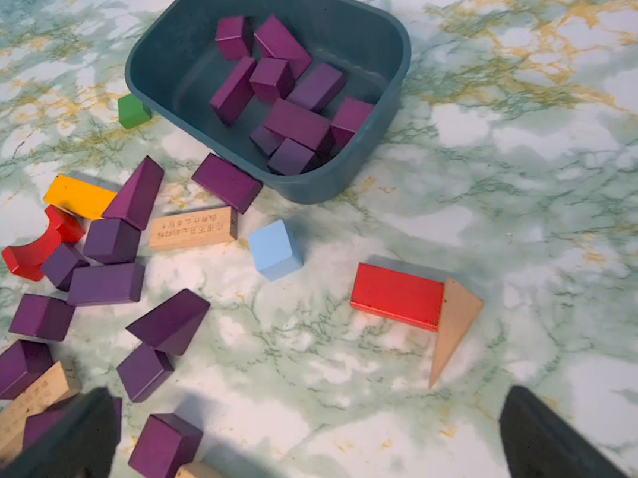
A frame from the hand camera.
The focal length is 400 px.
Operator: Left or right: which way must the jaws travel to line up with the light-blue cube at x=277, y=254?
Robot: I'm going with left.
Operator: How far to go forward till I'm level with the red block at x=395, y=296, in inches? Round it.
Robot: That'd be 6 inches.
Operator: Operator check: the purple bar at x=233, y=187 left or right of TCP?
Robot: Left, no doubt.
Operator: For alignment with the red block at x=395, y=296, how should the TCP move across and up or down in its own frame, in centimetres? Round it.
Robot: To center the red block at x=395, y=296 on the tool axis, the gripper moves 7 centimetres to the right and 10 centimetres down.
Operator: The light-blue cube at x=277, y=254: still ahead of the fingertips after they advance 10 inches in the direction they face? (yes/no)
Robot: no
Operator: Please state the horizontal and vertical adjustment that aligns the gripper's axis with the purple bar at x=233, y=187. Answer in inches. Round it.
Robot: Aligning the claw with the purple bar at x=233, y=187 in the gripper's frame takes 2 inches to the left and 3 inches down.
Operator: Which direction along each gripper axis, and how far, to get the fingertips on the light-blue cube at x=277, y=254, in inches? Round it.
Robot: In the end effector's own frame, reaching the light-blue cube at x=277, y=254 takes a move of 1 inch to the left, 3 inches down and 7 inches forward.
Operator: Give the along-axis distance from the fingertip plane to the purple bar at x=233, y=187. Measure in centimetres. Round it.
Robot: 24 centimetres.
